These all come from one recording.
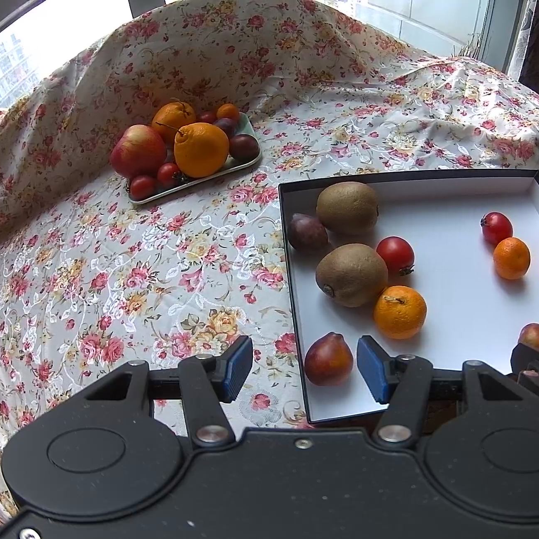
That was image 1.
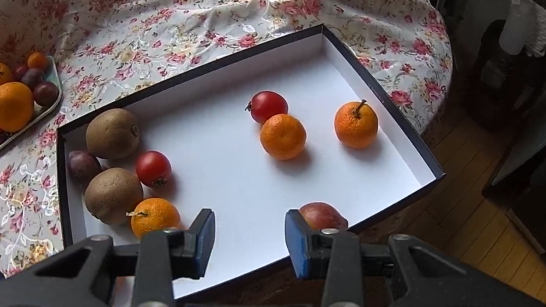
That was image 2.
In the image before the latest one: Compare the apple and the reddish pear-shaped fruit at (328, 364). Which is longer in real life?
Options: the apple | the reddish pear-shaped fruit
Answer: the apple
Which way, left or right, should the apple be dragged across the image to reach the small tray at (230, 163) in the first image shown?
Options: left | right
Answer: right
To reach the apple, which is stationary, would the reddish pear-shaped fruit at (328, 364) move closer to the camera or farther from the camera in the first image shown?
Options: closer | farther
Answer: farther
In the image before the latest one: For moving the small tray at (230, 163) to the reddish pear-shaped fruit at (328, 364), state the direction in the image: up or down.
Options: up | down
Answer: down
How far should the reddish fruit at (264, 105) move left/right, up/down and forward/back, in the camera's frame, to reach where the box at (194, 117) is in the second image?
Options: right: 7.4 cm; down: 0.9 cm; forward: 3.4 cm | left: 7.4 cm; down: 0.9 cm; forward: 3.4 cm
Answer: left: 7.4 cm; down: 0.9 cm; forward: 3.4 cm
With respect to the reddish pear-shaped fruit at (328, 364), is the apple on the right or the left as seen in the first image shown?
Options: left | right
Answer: left
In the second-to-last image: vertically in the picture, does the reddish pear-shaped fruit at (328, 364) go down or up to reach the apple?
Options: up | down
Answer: up
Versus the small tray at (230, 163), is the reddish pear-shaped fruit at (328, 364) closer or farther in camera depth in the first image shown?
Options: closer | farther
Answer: closer
